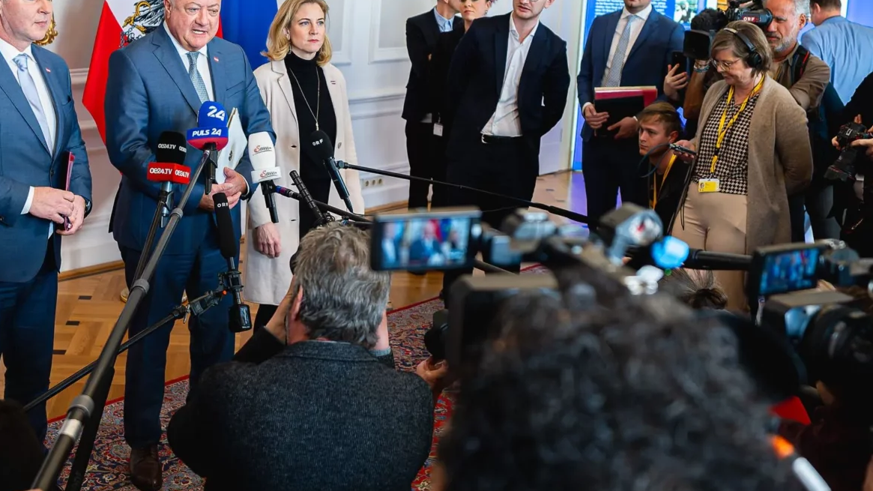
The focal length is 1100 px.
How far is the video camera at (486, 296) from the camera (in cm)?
113.4
